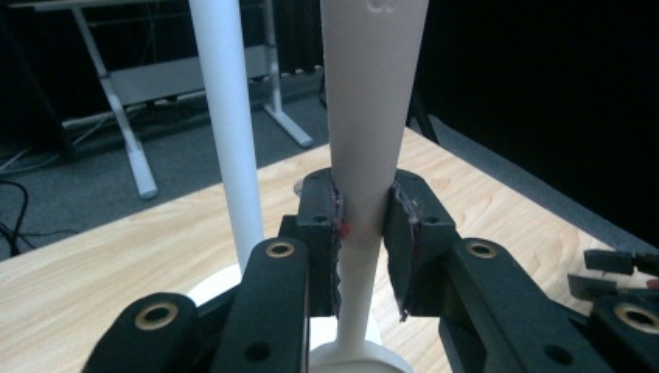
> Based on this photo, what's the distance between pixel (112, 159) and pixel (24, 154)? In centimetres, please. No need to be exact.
Estimated: 40 cm.
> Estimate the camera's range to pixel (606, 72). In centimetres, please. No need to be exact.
Close to 114 cm.
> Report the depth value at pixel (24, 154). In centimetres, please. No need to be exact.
About 153 cm.
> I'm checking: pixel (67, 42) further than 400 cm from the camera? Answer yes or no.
no
